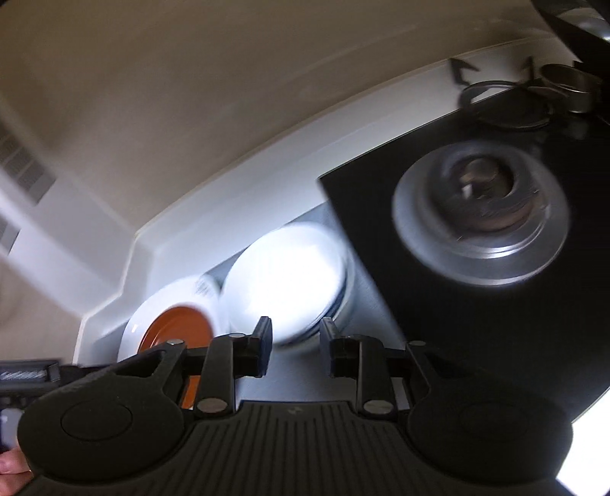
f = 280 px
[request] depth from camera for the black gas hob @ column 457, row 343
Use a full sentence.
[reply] The estimated depth of the black gas hob @ column 457, row 343 from the camera is 188 mm.
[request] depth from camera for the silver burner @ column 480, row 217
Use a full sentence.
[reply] The estimated depth of the silver burner @ column 480, row 217 from the camera is 204 mm.
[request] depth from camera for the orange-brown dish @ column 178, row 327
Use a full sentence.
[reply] The estimated depth of the orange-brown dish @ column 178, row 327 from the camera is 334 mm.
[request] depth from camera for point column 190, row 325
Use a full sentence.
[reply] The estimated depth of point column 190, row 325 from the camera is 323 mm.
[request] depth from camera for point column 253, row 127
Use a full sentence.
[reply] The estimated depth of point column 253, row 127 from the camera is 413 mm.
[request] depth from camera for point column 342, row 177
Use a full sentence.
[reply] The estimated depth of point column 342, row 177 from the camera is 374 mm.
